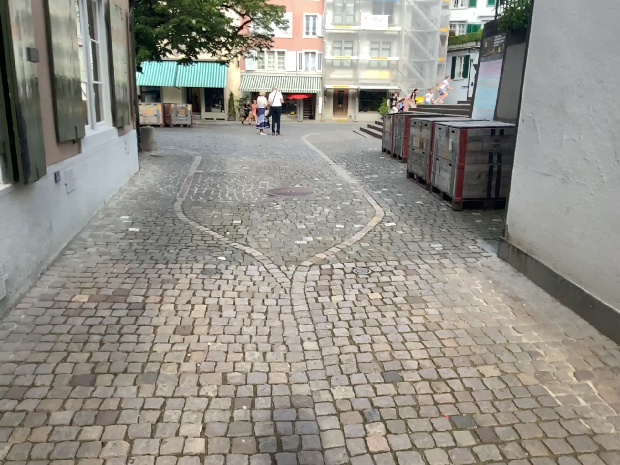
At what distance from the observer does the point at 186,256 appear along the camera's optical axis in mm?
4207

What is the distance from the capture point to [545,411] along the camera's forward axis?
7.59 feet

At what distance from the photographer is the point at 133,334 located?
2.92 metres

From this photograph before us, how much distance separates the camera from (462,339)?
116 inches

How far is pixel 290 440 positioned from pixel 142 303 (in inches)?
63.3

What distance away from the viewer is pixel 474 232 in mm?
4852

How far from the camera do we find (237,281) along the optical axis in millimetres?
3797

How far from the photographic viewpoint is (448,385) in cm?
251

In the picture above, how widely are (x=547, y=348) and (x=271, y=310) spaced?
164cm

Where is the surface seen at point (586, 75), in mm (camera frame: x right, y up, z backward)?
(1721, 965, -3139)

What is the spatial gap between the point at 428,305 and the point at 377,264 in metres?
0.81

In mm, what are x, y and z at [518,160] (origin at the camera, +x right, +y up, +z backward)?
(1614, 551, -3879)

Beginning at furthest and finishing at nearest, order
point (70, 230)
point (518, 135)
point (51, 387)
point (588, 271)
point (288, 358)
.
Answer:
1. point (70, 230)
2. point (518, 135)
3. point (588, 271)
4. point (288, 358)
5. point (51, 387)

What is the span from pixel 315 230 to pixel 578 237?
2.40 m

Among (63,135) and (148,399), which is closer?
(148,399)

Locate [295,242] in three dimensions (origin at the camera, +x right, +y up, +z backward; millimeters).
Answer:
(-85, -86, -4656)

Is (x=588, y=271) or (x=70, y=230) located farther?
(x=70, y=230)

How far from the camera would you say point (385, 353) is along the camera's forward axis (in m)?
2.81

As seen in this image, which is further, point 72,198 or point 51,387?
point 72,198

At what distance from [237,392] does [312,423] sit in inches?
16.3

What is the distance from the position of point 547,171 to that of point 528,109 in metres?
0.53

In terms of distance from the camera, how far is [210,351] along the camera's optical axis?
2795mm

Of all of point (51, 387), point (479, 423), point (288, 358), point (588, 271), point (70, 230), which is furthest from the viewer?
point (70, 230)
